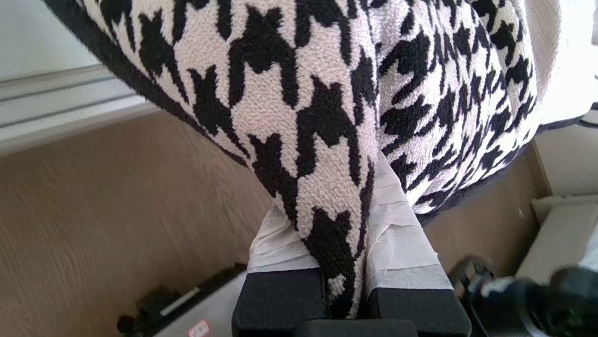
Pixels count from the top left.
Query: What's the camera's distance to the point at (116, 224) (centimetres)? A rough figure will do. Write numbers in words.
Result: sixty-six centimetres
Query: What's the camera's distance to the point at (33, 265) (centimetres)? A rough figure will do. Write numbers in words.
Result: fifty-seven centimetres
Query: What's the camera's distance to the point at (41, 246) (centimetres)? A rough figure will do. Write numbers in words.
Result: fifty-eight centimetres
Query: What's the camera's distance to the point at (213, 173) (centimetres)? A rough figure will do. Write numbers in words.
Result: eighty-one centimetres
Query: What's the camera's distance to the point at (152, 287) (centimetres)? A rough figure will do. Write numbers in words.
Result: sixty-seven centimetres
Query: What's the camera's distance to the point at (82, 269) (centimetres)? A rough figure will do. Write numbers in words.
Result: sixty-one centimetres
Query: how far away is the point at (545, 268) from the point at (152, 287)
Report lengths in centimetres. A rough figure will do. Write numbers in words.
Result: one hundred forty-nine centimetres
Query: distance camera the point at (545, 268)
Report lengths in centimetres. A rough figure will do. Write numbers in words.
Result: one hundred forty-two centimetres
